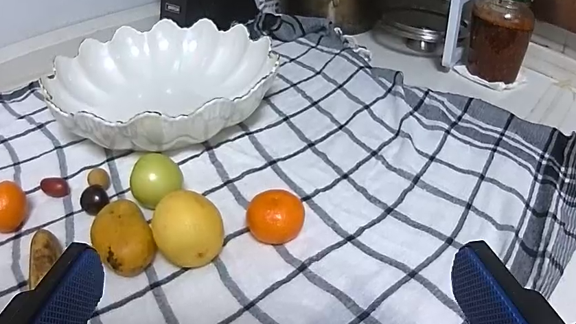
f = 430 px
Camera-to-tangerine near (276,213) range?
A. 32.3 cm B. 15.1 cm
A
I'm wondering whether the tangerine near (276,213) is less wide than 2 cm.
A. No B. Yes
A
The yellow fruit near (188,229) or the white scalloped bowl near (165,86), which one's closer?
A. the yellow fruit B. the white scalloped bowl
A
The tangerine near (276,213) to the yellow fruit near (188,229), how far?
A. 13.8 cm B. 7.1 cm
B
